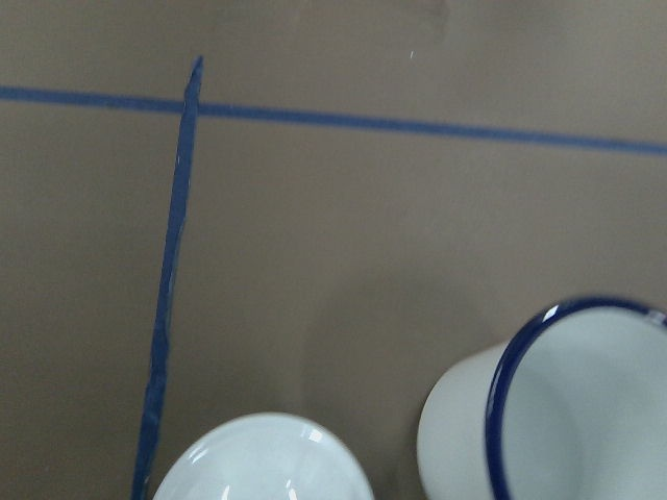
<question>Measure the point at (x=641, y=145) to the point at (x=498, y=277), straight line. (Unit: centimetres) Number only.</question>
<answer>16.3</answer>
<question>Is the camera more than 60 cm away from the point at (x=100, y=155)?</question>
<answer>No.</answer>
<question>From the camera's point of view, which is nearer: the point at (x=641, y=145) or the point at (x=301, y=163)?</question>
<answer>point at (x=301, y=163)</answer>
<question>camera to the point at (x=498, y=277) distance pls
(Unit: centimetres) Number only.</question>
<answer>29.7</answer>
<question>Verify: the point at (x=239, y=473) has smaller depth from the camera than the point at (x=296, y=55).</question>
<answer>Yes.</answer>
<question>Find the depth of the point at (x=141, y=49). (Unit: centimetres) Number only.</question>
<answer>31.6</answer>
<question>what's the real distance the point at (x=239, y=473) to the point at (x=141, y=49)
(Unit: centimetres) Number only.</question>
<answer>26.6</answer>
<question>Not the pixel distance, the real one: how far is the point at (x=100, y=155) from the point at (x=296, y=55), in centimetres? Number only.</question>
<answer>14.4</answer>
